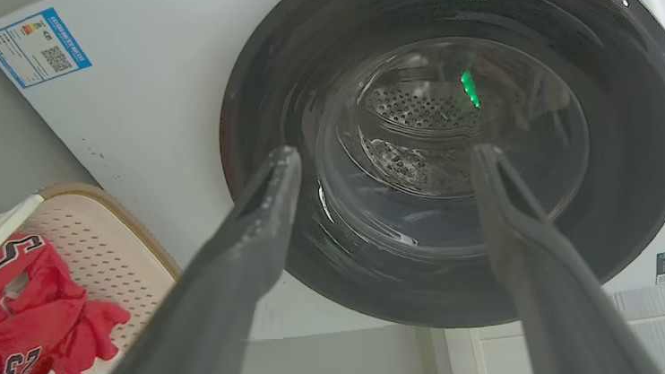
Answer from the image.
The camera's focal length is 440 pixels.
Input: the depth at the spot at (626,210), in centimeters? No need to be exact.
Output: Maybe 45 centimeters.
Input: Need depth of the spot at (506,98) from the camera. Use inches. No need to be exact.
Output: Somewhere near 18 inches.
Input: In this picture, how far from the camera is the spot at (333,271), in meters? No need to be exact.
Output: The spot at (333,271) sits about 0.59 meters away.
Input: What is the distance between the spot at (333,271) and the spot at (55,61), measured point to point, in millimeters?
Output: Just about 408 millimeters.
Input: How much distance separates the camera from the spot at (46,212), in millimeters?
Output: Close to 493 millimeters.
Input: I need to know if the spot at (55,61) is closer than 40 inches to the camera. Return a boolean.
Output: true
